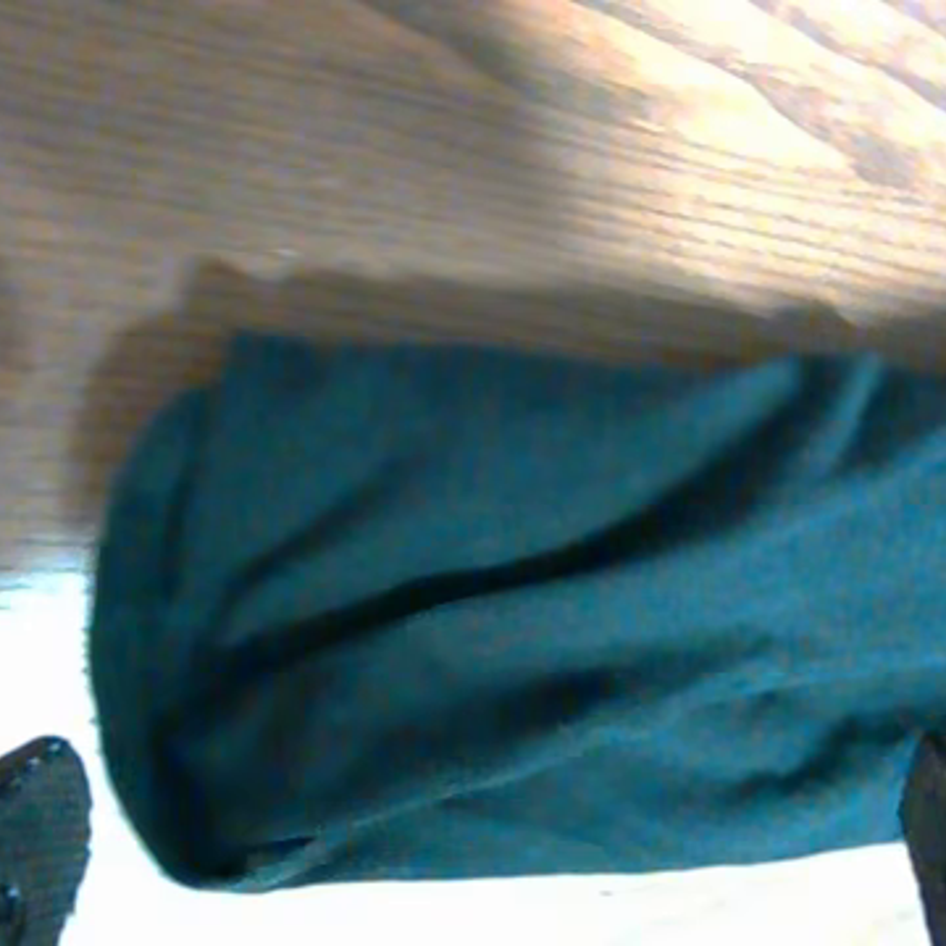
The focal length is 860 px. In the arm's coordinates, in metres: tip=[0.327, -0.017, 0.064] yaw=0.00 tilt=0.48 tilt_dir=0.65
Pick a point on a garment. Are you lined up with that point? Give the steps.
Garment: at (553, 616)
Spot straight below the gripper: (337, 607)
Error right in the picture ≈ 0.041 m
Error up in the picture ≈ -0.005 m
Picture right, in the arm's axes = (cos(yaw), sin(yaw)) = (cos(0.00), sin(0.00)) = (1.000, 0.000)
Picture up, in the arm's axes = (-sin(yaw), cos(yaw)) = (0.000, 1.000)
Move = error right × picture right + error up × picture up = 0.041 × (1.000, 0.000) + (-0.005) × (0.000, 1.000) = (0.041, -0.005) m
Goal = tip + move = (0.327, -0.017) + (0.041, -0.005) = (0.368, -0.022) m
Distance to move = √(0.041² + (-0.005)²) = 0.041 m
Lined up (within 0.02 m)? 0.041 ≥ 0.02, so no
